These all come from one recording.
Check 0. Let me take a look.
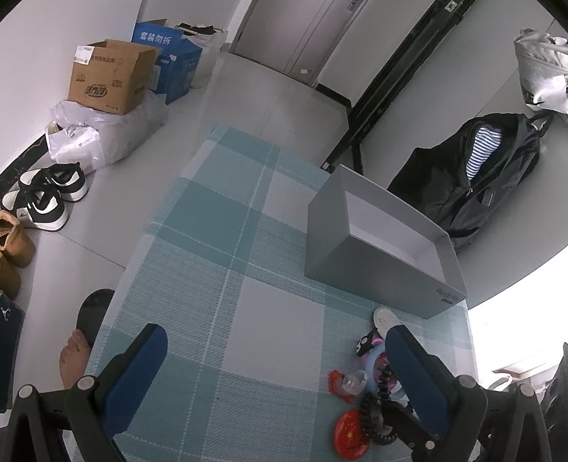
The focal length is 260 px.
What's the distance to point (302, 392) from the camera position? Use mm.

I'd estimate 154 millimeters.

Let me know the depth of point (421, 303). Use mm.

238 millimeters from the camera.

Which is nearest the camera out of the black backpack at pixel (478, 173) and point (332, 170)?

The black backpack at pixel (478, 173) is closer to the camera.

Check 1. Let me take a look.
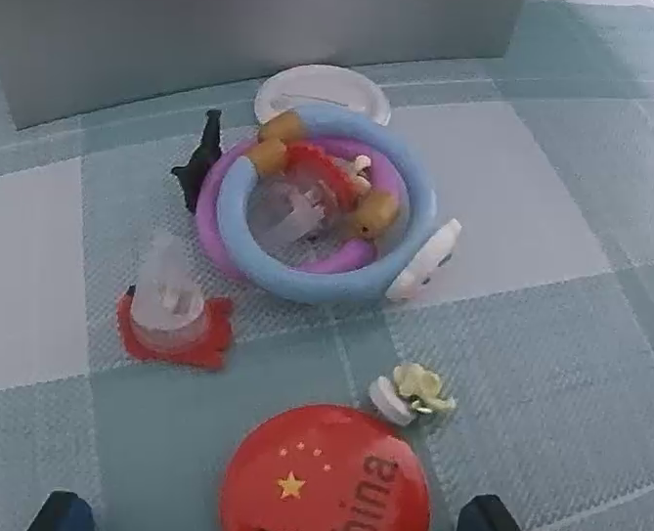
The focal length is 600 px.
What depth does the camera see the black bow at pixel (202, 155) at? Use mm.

Approximately 154 millimeters.

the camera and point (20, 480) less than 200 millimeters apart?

Yes

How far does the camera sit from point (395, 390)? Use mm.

Somewhere near 127 millimeters.

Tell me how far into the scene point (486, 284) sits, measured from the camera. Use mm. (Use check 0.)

It's roughly 404 millimeters from the lens.

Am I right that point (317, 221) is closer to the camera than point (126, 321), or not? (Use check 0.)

No

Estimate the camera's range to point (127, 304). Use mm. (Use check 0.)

I'd say 136 millimeters.

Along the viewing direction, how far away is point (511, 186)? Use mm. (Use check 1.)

It's 177 millimeters away.

